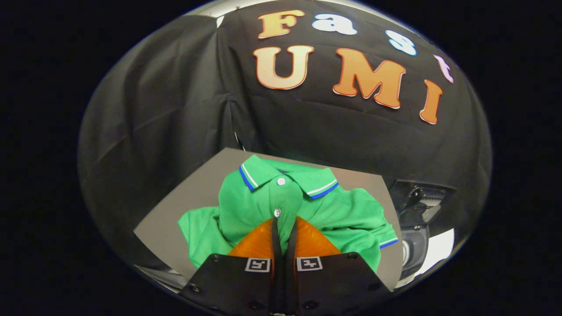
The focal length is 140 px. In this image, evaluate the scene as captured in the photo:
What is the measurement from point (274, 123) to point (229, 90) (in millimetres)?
373

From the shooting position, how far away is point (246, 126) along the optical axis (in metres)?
0.866

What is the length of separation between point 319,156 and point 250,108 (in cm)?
54.1

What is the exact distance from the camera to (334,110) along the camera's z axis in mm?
661

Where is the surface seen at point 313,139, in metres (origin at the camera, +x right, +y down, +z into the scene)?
(0.162, -0.140, 0.796)

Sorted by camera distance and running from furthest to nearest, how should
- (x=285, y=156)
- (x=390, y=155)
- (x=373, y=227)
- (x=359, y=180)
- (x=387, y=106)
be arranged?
(x=285, y=156) > (x=390, y=155) > (x=387, y=106) > (x=359, y=180) > (x=373, y=227)

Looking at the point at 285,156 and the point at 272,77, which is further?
the point at 285,156

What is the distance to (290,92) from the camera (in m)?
0.675

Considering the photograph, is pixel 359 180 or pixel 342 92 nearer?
pixel 359 180

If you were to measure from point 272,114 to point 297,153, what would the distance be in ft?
1.036

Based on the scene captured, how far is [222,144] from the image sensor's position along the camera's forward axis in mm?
846

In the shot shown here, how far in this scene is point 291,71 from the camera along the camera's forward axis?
59.1 cm

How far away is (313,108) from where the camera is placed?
69.2 cm

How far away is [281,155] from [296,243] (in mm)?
854

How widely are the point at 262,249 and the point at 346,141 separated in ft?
2.528

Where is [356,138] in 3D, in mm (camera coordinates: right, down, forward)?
(397, -140, 704)

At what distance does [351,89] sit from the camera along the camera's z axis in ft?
1.858

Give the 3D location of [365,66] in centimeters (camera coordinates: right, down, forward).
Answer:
(40.3, -54.1, 45.4)

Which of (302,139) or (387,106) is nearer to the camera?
(387,106)

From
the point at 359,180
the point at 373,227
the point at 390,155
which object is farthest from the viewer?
the point at 390,155

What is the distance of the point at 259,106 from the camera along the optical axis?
30.42 inches

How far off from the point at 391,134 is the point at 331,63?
0.546m

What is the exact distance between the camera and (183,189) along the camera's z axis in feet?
0.872
